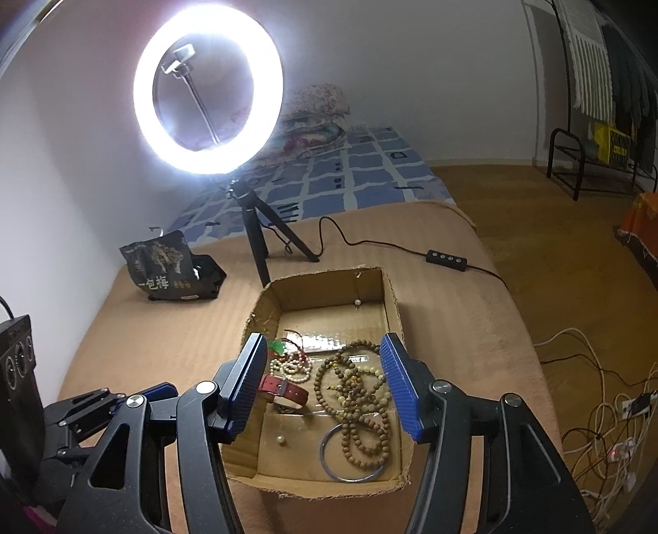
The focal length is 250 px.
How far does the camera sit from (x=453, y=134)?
1.30 meters

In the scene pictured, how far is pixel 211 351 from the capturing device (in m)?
0.36

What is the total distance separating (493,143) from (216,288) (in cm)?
183.4

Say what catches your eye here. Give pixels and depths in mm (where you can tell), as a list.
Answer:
- red watch strap (287, 388): 232 mm
- black tripod (255, 229): 385 mm
- brown wooden bead necklace (362, 435)
- loose pearl (281, 440): 233 mm
- metal bangle (350, 476)
- open cardboard box (267, 299): 347 mm

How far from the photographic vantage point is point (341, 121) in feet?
3.08

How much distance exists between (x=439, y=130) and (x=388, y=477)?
5.599 feet

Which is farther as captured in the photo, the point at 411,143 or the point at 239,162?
the point at 411,143

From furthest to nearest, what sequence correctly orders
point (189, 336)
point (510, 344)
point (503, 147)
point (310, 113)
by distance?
point (503, 147) > point (310, 113) > point (189, 336) > point (510, 344)

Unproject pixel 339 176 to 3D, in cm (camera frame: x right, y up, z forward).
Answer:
(5.1, 31.9, 79.5)

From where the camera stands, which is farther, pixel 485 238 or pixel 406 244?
pixel 485 238

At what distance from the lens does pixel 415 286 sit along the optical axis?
14.39 inches

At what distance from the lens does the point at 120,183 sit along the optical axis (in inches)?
25.27

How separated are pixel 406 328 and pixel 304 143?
38.13 inches

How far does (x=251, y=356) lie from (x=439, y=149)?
172.2 cm

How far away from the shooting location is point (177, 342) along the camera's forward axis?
388 mm

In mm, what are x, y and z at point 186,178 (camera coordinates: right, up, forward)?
(-653, 453, 1024)

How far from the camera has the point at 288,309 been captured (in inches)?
14.80

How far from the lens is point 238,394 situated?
0.08 metres
